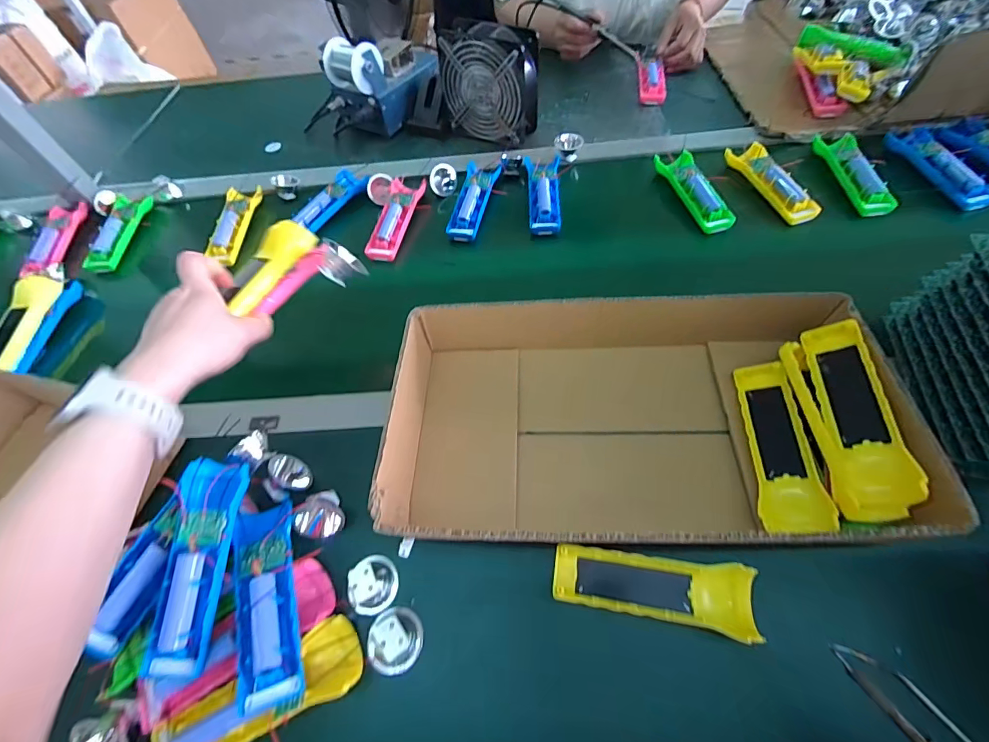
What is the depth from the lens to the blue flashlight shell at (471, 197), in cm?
64.5
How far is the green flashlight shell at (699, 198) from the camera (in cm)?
60.3
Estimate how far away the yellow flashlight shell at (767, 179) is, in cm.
59.9
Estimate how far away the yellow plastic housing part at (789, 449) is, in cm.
38.6
